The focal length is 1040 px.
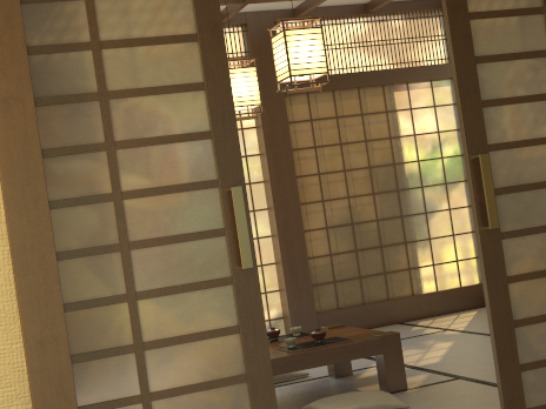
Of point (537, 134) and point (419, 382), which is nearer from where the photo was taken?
point (537, 134)

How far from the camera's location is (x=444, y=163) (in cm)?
996

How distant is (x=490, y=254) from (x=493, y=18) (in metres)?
0.97

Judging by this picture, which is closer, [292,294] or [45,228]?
[45,228]

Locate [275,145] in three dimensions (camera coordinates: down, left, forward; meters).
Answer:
(-0.53, -0.03, 9.34)

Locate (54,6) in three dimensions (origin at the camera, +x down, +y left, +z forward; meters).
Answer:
(-0.70, 0.76, 3.69)

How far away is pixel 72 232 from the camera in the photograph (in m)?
3.67

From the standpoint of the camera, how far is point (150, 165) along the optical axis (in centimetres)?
376

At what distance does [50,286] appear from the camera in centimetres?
346

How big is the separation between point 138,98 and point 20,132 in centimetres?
48

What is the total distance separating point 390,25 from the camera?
9855 mm

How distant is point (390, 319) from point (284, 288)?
1.08 meters

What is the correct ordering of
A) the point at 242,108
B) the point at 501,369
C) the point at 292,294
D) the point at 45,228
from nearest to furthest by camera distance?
the point at 45,228 < the point at 501,369 < the point at 242,108 < the point at 292,294

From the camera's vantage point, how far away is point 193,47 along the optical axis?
12.6ft

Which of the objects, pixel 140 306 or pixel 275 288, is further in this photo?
pixel 275 288

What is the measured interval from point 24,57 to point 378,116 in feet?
21.5

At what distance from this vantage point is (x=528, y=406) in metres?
4.19

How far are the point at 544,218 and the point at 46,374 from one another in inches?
82.3

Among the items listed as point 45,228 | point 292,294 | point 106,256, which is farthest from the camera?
point 292,294

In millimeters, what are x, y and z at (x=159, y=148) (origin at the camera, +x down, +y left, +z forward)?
(-201, 408, 3780)

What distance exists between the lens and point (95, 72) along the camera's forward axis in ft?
12.2

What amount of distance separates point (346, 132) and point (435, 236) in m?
1.33

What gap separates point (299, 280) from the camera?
934cm
